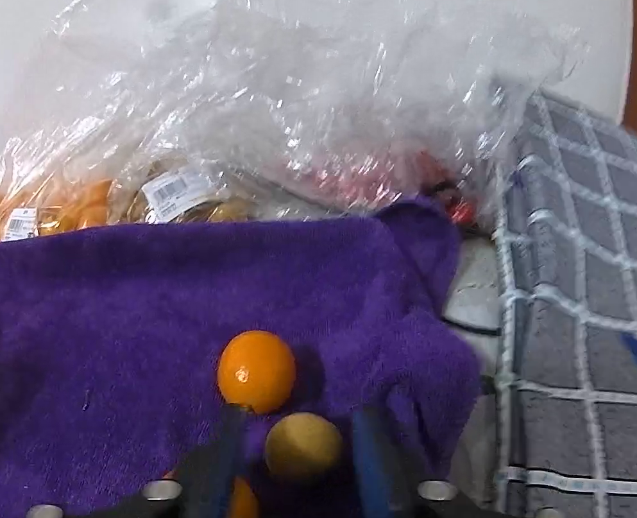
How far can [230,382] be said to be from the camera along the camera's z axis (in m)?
0.142

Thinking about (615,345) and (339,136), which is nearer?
(615,345)

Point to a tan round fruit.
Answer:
(303, 447)

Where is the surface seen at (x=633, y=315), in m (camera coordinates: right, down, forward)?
(0.163, 0.022, 0.155)

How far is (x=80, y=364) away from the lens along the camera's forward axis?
0.173 metres

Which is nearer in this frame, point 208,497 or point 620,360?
point 208,497

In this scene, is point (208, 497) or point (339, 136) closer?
point (208, 497)

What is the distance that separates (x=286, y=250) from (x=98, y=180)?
193 millimetres

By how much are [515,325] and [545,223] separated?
5.6cm

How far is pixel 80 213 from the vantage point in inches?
10.49

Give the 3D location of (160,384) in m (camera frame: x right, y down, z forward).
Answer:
(-0.072, 0.056, 0.163)

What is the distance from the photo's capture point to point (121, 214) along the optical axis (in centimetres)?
25.9

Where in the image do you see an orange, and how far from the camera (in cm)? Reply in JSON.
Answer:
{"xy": [256, 370], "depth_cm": 14.0}

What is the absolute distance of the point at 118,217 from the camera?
0.260 m

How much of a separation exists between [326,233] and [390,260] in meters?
0.039

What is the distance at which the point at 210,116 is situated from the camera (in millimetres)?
267

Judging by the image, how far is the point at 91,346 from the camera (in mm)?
184

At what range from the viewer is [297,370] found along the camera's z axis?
0.165m

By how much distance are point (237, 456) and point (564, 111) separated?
30.1 centimetres
